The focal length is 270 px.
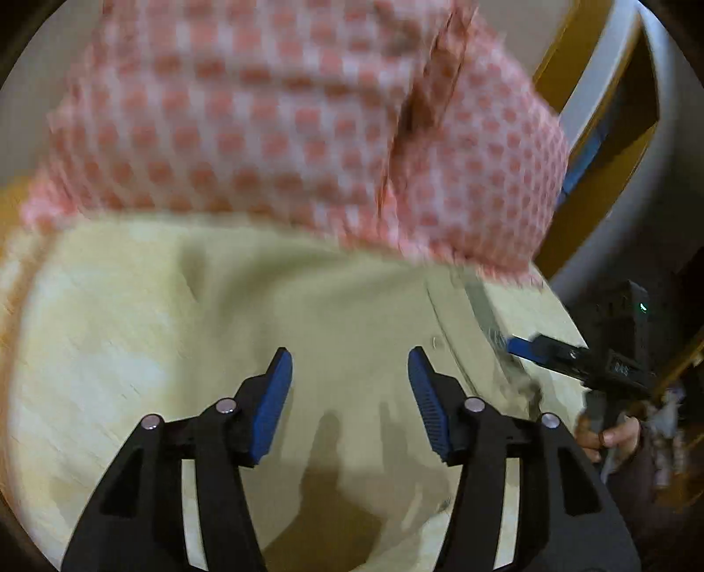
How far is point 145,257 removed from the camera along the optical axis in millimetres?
184

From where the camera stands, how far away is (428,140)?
1.180ft

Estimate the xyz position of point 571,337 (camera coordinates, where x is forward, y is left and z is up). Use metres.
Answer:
(0.467, -0.514, -0.112)

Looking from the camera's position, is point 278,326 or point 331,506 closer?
point 331,506

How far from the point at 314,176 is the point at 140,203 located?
19.0 centimetres

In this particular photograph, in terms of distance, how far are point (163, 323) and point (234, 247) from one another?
10.4cm

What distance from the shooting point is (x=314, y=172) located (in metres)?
0.265

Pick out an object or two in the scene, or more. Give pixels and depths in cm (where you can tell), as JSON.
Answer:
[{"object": "yellow bedspread", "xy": [93, 326]}, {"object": "khaki pants", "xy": [343, 304], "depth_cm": 23.4}]

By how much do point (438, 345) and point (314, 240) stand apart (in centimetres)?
17.0

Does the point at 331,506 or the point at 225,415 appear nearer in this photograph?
the point at 225,415

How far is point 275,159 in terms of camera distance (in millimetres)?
238

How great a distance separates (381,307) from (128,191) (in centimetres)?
28.1

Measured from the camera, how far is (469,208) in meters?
0.372

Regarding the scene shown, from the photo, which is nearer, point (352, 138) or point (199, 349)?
point (199, 349)

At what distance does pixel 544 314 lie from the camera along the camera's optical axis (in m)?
0.459

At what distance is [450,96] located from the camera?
1.037 ft

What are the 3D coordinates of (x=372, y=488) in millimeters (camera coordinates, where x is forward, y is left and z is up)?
(137, -14, -126)

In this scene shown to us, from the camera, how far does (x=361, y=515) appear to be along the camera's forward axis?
12.1 centimetres
